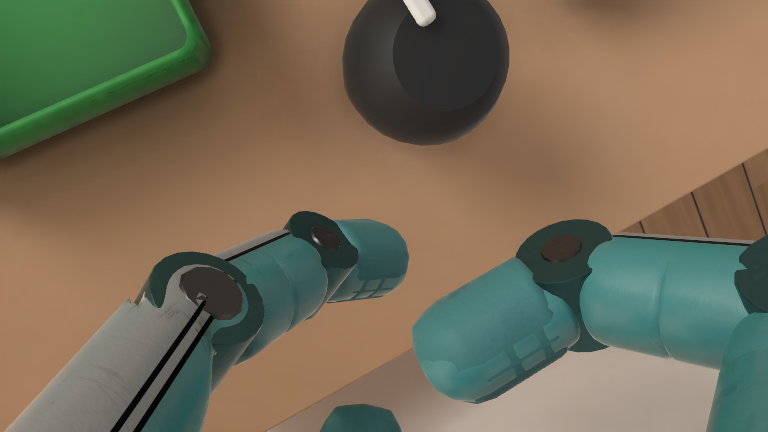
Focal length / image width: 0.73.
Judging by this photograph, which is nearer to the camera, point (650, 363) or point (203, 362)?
point (203, 362)

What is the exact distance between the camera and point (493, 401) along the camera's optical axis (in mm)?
340

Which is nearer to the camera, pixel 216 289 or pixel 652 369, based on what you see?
pixel 216 289

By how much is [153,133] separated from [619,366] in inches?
10.66

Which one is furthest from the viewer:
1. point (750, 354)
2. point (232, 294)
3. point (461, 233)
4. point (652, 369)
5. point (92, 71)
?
point (652, 369)

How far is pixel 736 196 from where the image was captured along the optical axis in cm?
119.8

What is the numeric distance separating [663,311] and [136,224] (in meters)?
0.215

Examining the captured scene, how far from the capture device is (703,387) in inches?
10.81

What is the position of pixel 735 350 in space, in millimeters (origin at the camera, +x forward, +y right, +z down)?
(69, 43, 16)

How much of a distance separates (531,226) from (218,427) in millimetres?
175

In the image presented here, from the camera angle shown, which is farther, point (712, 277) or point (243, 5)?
point (243, 5)

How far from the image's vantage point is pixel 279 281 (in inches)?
3.83

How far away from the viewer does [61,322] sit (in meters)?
0.239

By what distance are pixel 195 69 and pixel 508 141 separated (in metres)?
0.141

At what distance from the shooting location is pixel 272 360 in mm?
259

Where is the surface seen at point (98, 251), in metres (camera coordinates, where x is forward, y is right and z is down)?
(0.237, -0.121, 0.015)

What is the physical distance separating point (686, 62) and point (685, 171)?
2.10 inches

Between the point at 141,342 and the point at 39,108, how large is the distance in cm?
19.2

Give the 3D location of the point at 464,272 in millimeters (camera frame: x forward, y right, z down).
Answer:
(270, 39, 27)

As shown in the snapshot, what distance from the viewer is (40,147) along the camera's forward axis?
0.744ft

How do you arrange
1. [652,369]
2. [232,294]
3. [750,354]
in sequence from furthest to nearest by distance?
1. [652,369]
2. [232,294]
3. [750,354]

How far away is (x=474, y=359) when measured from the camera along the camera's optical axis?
90mm

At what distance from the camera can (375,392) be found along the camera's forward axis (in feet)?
1.358
